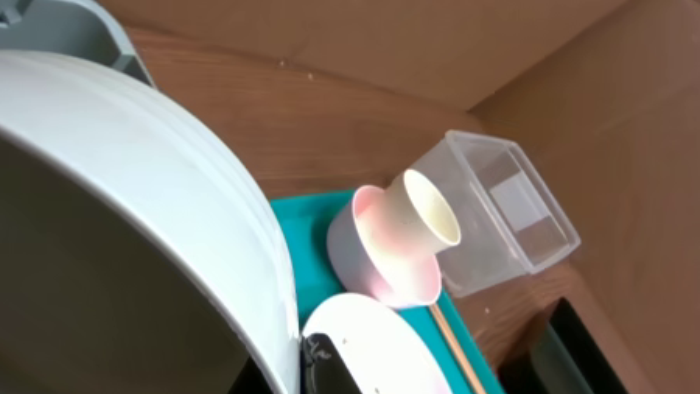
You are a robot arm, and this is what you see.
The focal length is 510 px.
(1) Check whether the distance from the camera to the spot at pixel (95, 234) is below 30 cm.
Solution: yes
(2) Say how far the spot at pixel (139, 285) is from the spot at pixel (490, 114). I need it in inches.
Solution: 45.5
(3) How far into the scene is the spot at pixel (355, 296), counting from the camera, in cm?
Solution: 41.3
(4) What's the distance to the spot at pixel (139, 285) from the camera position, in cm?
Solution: 11.6
